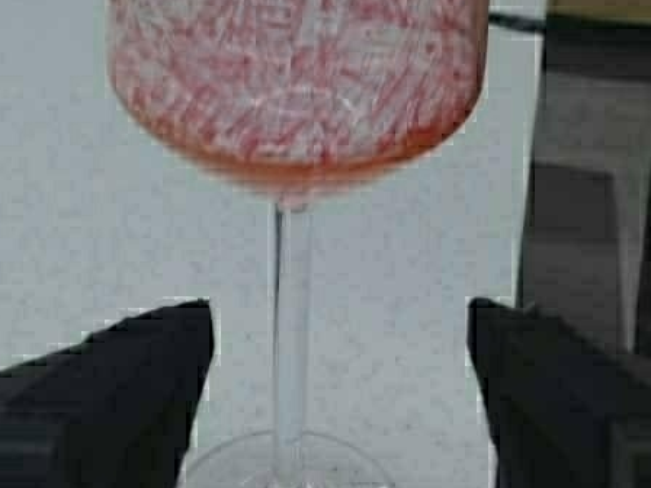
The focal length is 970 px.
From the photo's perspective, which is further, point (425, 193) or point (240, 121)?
point (425, 193)

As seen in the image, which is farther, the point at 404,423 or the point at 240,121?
the point at 404,423

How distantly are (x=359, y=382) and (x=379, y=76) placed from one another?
0.545ft

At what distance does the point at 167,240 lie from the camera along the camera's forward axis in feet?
1.319

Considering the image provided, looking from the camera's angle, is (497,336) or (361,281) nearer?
(497,336)

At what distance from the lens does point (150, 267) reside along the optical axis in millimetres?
383

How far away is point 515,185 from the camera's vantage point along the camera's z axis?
17.81 inches

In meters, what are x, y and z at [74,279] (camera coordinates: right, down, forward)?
(-0.097, 0.014, 0.376)

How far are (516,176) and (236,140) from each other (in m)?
0.298

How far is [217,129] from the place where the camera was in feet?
0.602

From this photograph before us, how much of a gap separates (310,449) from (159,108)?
0.472 feet

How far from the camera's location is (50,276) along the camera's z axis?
0.377 metres

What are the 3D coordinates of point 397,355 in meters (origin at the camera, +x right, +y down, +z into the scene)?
(0.025, 0.039, 0.338)

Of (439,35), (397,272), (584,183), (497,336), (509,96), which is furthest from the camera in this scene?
(584,183)

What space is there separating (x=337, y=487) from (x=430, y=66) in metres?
0.149

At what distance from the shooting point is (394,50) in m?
0.176

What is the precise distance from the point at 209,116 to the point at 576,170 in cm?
229.4

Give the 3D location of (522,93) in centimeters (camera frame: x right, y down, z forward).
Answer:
(11.2, -8.5, 54.7)

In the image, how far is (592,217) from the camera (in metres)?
2.184

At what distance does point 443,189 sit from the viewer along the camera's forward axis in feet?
1.461

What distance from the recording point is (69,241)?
400mm

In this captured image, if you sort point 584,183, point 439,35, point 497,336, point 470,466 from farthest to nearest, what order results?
point 584,183 → point 470,466 → point 439,35 → point 497,336

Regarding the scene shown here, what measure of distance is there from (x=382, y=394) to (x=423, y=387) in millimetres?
14
